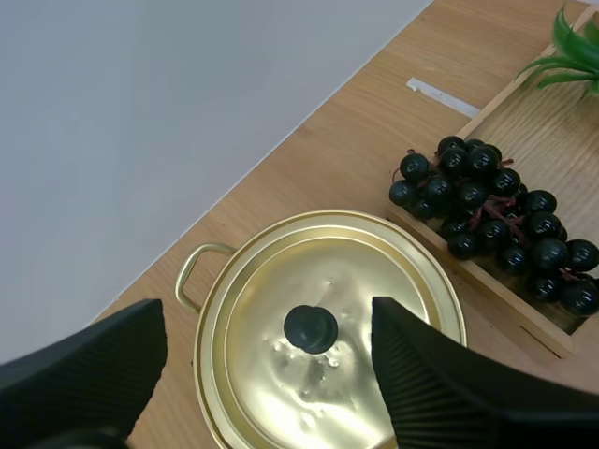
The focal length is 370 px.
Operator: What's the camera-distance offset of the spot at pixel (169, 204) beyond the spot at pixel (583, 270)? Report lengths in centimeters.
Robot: The gap is 12.4 cm.
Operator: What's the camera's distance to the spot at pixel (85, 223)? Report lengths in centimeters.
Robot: It's 30.1 cm away.
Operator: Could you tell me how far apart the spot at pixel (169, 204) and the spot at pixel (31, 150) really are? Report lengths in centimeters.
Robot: Roughly 12.3 cm.
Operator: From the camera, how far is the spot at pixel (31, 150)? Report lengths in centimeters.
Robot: 24.0 cm.
